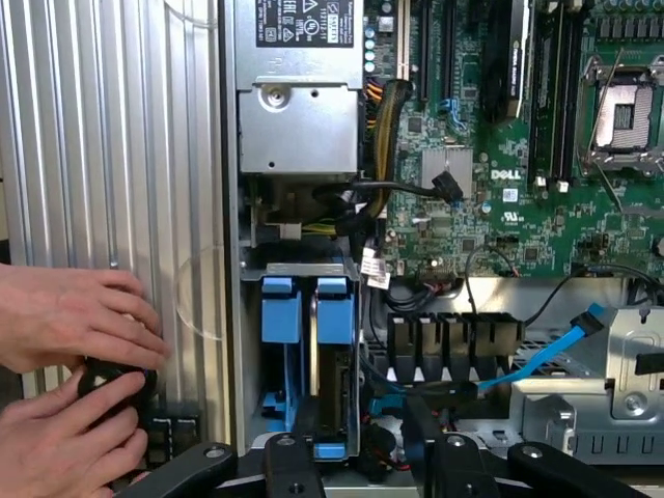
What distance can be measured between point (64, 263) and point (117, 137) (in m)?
0.134

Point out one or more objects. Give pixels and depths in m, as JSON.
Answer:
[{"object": "drive cage", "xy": [302, 268], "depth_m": 0.237}]

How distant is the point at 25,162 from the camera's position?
1.264ft

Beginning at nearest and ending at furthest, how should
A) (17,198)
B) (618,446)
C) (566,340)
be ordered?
(566,340) → (618,446) → (17,198)

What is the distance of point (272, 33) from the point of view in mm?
209

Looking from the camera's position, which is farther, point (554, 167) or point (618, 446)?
point (554, 167)

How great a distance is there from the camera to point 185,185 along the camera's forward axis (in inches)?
15.32

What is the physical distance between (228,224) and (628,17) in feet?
1.250

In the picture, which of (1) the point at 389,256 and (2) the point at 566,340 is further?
(1) the point at 389,256

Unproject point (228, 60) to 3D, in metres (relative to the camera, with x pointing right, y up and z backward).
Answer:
(-0.053, 0.099, -0.208)

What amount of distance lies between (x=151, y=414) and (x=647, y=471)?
428mm

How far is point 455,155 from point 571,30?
140mm

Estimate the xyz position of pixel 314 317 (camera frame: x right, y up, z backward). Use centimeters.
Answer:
(-1.0, -3.8, -24.5)

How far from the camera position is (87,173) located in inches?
15.33

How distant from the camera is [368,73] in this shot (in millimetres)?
350

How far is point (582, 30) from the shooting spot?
1.126 ft

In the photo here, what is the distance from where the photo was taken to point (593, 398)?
0.305 m

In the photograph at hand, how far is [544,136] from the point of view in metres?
0.341
